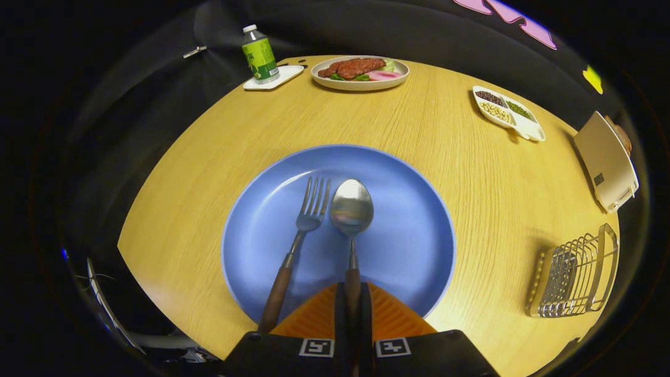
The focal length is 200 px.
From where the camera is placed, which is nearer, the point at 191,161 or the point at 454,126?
the point at 454,126

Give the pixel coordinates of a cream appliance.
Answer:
[606, 161]

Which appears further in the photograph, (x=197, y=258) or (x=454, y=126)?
(x=454, y=126)

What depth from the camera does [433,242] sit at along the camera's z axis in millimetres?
159

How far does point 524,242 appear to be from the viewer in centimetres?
14.4

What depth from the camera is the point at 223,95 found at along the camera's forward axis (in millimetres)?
750

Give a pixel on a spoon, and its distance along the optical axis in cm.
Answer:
[352, 216], 18.6 cm

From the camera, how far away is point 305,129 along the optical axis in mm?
296

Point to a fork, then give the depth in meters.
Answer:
(310, 219), 0.196 meters

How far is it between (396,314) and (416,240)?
9.6cm

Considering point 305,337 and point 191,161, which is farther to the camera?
point 191,161

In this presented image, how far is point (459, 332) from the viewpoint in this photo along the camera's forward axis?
5.1 cm

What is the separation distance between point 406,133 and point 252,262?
0.266m

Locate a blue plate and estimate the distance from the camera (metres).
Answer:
[405, 249], 0.166 metres

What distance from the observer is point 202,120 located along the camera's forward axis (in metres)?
0.396

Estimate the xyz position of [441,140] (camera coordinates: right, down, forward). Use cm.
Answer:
(14.6, -8.0, 24.9)

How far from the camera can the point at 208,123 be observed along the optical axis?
37.7 centimetres

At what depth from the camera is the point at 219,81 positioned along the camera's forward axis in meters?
0.687

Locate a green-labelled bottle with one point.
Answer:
[260,55]

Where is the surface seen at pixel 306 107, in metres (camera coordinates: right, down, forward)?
(-0.054, -0.166, 0.334)

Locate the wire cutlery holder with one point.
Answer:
[575, 277]

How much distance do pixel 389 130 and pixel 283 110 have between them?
0.654 ft

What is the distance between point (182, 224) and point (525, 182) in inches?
19.31
